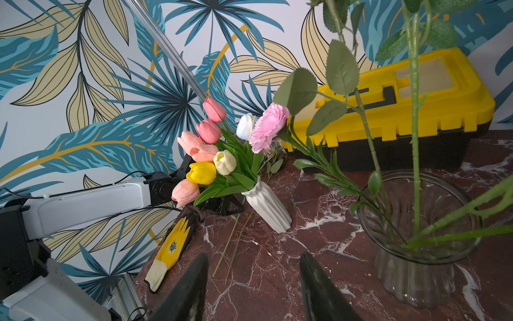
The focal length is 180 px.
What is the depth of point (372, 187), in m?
0.21
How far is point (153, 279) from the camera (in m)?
0.59
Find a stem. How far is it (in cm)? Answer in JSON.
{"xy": [239, 213], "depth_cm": 58.5}
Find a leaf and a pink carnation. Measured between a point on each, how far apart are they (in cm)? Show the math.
Leaf: at (342, 71), depth ≈ 18.0 cm
Pink carnation: at (271, 122), depth ≈ 18.0 cm
Gap in the image plane ≈ 8.6 cm
Depth gap = 18.0 - 18.0 = 0.0 cm
Total distance = sqrt(gap in the image plane^2 + depth gap^2) = sqrt(8.6^2 + 0.0^2) = 8.6 cm
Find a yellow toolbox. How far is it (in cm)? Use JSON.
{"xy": [457, 109], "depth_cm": 28.6}
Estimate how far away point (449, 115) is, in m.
0.29
